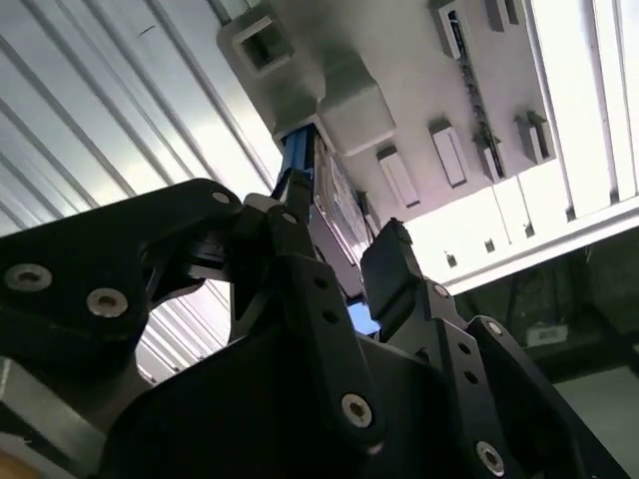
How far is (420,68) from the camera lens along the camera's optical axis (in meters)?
0.303

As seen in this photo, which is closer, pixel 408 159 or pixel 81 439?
pixel 81 439

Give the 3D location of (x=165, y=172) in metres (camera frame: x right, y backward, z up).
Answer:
(-0.138, -0.358, 0.059)

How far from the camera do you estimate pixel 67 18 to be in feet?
0.957

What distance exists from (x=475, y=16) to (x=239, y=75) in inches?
7.10

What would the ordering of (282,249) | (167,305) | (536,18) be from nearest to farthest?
(282,249)
(536,18)
(167,305)

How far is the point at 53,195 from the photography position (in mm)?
370

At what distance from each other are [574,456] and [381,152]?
28.0 centimetres

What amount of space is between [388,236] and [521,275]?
4.862 feet

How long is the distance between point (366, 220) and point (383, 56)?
0.128m

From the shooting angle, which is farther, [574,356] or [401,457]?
[574,356]

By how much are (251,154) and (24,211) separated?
232 millimetres

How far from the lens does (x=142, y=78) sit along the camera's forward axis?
0.314 m

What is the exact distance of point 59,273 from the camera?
0.065 meters

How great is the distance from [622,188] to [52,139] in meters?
0.516

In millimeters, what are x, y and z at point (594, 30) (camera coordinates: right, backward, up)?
(209, -296, 157)

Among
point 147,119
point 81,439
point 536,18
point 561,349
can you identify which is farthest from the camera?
point 561,349

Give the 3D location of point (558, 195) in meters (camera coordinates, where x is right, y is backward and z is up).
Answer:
(0.226, -0.369, 0.040)

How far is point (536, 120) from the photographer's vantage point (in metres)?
0.309

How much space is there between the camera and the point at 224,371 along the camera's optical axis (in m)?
0.068

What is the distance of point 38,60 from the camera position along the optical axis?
0.307m

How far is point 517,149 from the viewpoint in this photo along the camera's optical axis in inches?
13.26

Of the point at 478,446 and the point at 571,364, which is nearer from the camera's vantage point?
the point at 478,446
